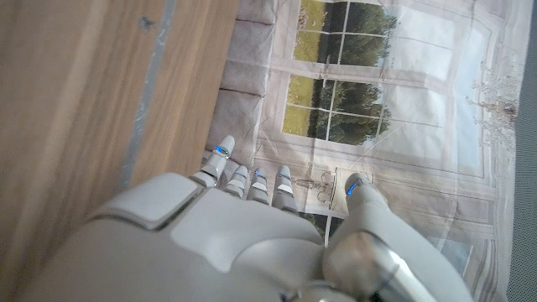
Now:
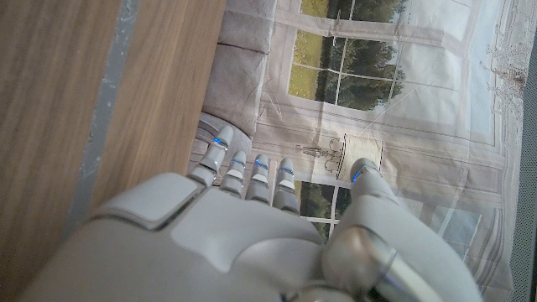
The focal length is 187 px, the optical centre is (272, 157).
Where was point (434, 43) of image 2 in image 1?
[417, 84]
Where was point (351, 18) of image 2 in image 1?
[340, 63]
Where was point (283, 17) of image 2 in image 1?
[277, 63]
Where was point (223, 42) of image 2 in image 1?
[224, 87]
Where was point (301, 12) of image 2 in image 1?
[294, 58]
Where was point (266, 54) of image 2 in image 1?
[262, 96]
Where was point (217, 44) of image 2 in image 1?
[219, 89]
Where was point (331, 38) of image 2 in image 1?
[321, 80]
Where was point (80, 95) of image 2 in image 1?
[107, 184]
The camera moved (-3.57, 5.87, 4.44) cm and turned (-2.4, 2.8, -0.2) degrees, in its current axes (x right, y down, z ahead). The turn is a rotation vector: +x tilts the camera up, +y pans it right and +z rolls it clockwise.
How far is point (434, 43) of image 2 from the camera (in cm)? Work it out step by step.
Match in image 1: (417, 84)
Lens distortion: small, but non-square pixels can throw off triangulation
Depth by eye ≈ 43.8 cm
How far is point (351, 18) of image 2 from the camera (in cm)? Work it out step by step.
Match in image 1: (340, 63)
Lens distortion: small, but non-square pixels can throw off triangulation
Depth by eye ≈ 45.5 cm
